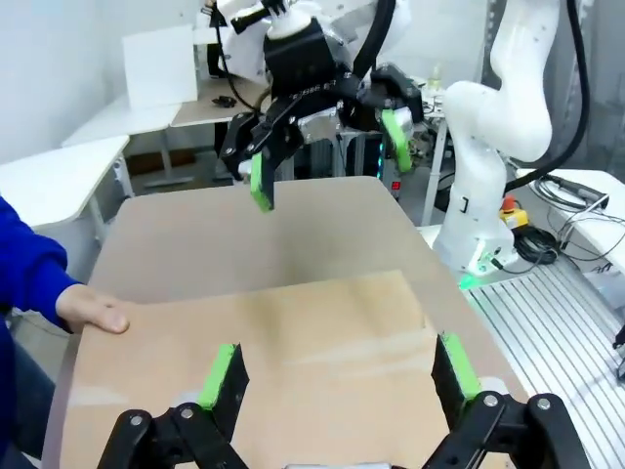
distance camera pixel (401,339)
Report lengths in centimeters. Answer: 31 centimeters.
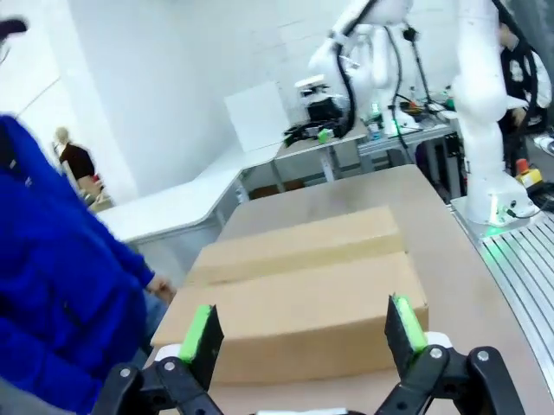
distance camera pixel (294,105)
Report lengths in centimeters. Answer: 307 centimeters.
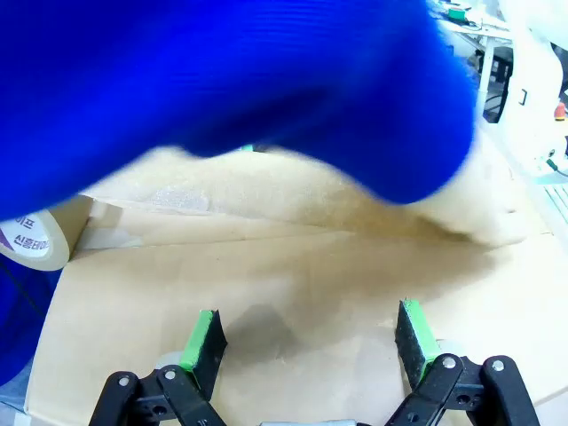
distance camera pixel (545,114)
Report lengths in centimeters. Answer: 46 centimeters.
